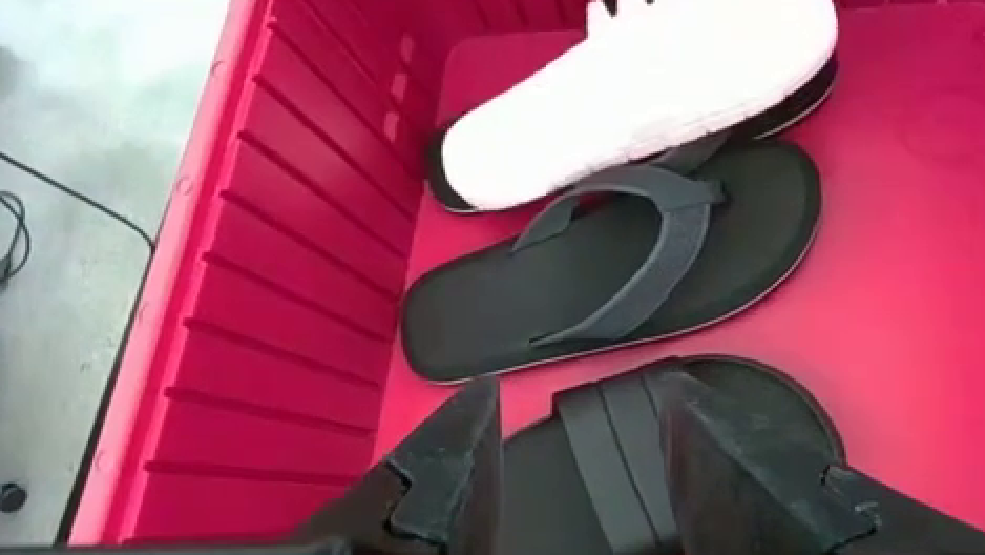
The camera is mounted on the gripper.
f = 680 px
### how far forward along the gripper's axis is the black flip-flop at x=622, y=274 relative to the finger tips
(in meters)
0.292 m

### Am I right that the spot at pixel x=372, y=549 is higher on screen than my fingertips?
no

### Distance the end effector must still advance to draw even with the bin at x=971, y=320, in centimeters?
25.4 cm

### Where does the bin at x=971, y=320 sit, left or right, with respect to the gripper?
right

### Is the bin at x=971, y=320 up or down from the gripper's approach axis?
down

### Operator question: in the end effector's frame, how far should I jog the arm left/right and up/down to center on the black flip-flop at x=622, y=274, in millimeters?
52 mm right; 83 mm down

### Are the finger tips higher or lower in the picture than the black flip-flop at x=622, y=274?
lower

